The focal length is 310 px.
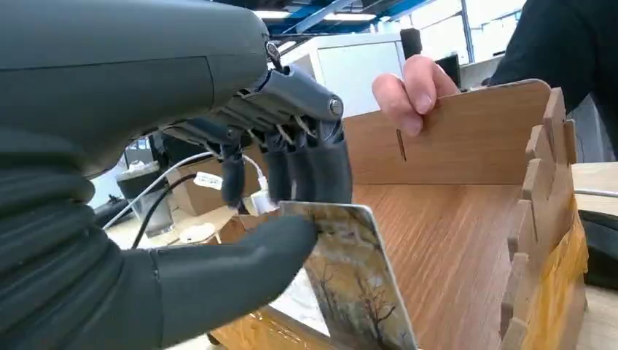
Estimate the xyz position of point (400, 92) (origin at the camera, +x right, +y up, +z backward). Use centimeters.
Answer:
(5.9, 5.8, -21.5)

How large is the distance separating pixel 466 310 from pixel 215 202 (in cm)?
68.0

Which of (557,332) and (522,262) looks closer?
(522,262)

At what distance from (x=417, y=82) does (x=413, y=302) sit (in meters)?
0.136

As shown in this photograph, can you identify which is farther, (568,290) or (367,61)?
(367,61)

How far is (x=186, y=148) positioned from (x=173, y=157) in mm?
35

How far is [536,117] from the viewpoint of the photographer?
0.171m

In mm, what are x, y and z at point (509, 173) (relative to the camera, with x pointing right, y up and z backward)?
(121, 2, -193)

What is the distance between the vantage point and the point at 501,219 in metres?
0.180

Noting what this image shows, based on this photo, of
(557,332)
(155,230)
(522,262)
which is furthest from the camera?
(155,230)

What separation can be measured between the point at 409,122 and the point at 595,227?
13.9 cm

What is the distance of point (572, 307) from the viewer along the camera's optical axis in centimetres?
16.3

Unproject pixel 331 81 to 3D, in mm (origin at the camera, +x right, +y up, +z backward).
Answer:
(25, 134, -437)

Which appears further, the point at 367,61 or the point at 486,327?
the point at 367,61

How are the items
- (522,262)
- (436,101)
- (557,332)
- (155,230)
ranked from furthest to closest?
(155,230)
(436,101)
(557,332)
(522,262)

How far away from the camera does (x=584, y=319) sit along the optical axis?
0.597 feet

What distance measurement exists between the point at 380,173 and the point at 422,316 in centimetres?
13.1

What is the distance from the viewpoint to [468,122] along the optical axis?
19.8 centimetres

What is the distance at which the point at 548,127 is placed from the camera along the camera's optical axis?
0.492 ft

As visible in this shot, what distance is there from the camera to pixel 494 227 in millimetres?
178

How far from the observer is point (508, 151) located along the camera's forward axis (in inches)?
7.42

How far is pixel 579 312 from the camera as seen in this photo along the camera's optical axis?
6.87 inches

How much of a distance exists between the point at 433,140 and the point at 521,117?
0.056 m
